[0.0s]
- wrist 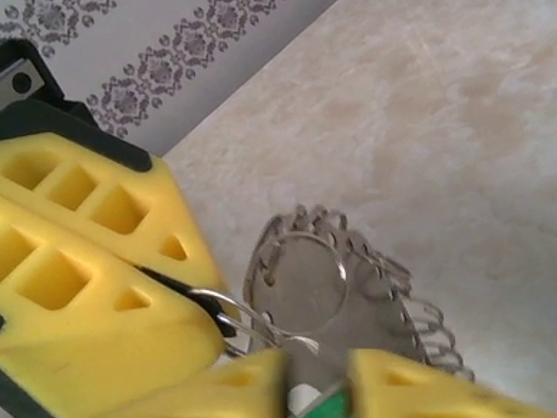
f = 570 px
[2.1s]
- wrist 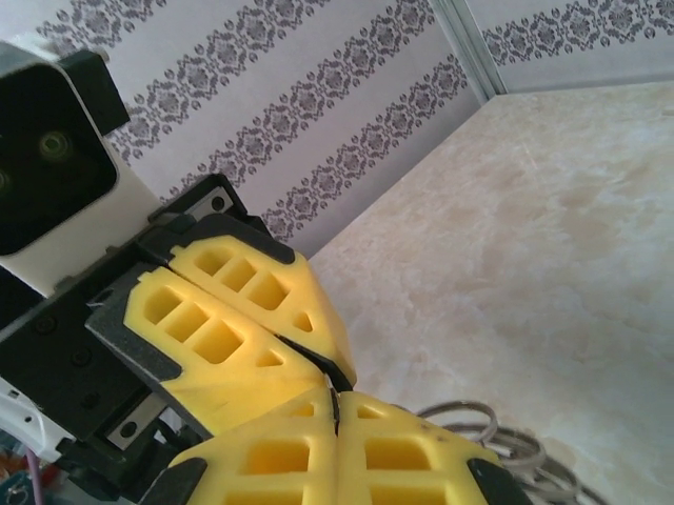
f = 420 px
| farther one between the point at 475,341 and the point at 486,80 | The point at 486,80 |
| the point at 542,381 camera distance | 31.6 cm |
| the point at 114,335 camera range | 11.1 cm |
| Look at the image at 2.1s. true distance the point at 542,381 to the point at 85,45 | 70.5 cm |
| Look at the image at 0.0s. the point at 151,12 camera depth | 71.2 cm |
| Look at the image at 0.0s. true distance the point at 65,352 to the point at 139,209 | 3.3 cm |
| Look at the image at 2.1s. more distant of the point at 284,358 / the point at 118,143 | The point at 118,143 |
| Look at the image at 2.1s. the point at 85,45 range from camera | 58.5 cm |
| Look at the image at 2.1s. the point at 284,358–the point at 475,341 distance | 32.0 cm |
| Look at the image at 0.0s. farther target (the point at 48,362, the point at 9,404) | The point at 9,404 |
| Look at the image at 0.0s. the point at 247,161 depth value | 60.4 cm |
